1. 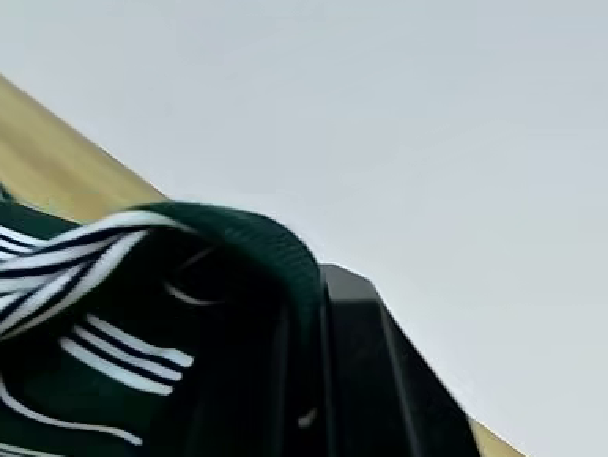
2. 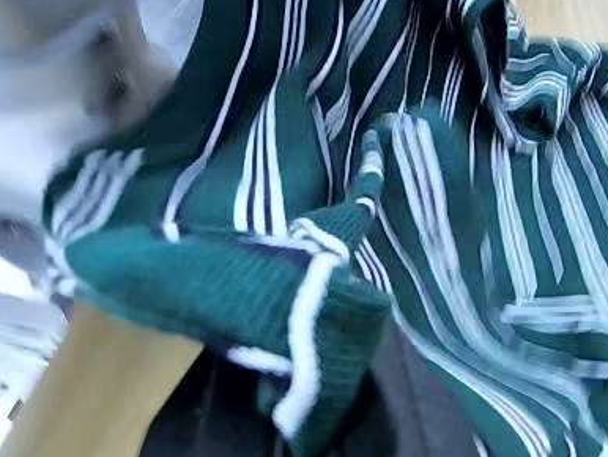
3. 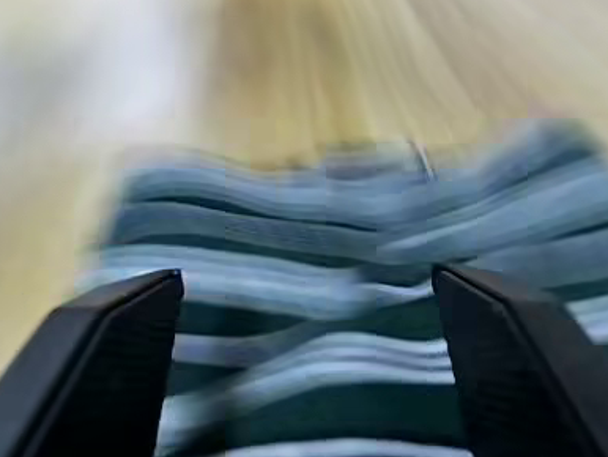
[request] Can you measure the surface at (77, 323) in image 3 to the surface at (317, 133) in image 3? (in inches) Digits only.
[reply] 5.6
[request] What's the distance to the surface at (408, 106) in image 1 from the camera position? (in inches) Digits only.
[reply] 16.5
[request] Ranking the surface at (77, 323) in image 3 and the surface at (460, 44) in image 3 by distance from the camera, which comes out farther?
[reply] surface at (460, 44) in image 3
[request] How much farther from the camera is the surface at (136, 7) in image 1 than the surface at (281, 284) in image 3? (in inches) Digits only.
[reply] 15.9
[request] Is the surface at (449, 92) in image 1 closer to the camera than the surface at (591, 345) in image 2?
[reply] Nope.
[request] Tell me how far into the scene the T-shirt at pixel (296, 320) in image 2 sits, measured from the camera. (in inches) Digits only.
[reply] 2.3
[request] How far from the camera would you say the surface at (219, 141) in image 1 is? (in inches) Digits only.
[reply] 20.5
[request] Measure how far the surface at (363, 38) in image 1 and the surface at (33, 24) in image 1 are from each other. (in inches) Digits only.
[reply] 16.9
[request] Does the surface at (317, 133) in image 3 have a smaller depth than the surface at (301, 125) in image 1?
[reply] Yep.
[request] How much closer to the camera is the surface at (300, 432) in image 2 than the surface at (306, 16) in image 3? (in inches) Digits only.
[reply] 8.9
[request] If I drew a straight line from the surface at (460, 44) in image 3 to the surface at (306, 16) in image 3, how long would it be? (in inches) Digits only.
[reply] 3.7
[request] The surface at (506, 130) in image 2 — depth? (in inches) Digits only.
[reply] 9.5
